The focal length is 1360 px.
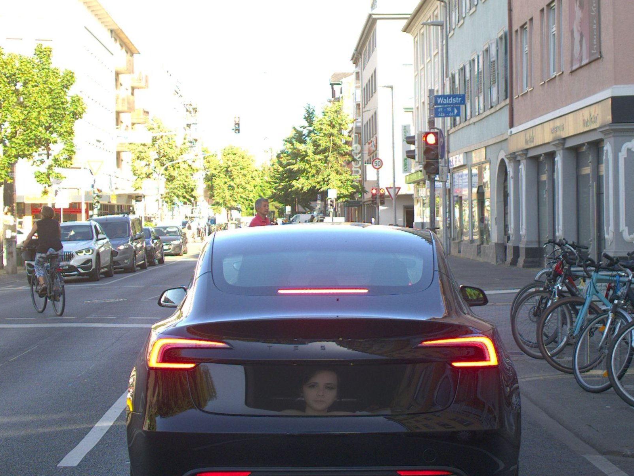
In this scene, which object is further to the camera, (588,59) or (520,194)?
(520,194)

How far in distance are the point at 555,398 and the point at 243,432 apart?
586cm

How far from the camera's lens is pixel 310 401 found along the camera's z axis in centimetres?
572

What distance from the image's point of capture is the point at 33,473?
320 inches

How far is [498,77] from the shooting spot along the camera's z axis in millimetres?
44923

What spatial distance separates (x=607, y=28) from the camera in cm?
2872

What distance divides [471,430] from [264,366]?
0.92 meters

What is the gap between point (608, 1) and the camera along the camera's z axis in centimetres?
2861

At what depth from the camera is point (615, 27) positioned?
2816 cm

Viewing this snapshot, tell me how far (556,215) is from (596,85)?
7593 millimetres

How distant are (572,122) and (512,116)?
964 cm

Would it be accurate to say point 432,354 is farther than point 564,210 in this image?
No

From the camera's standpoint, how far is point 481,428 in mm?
5736

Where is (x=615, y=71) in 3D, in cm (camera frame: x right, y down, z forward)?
(622, -342, 2820)

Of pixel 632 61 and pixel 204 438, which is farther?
pixel 632 61

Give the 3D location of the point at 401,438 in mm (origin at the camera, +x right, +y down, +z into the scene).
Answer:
(353, 828, 5655)

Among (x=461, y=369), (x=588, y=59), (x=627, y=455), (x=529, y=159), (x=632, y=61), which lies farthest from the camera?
(x=529, y=159)

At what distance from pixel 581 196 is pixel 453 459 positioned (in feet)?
89.2

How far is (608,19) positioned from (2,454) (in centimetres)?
2238

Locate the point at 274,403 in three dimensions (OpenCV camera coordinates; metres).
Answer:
(-0.18, 0.69, 5.70)

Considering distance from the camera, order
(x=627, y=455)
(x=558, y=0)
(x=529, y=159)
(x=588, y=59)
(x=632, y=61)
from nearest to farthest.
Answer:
(x=627, y=455) → (x=632, y=61) → (x=588, y=59) → (x=558, y=0) → (x=529, y=159)

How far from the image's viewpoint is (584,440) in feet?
30.4

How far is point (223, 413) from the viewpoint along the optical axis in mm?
5706
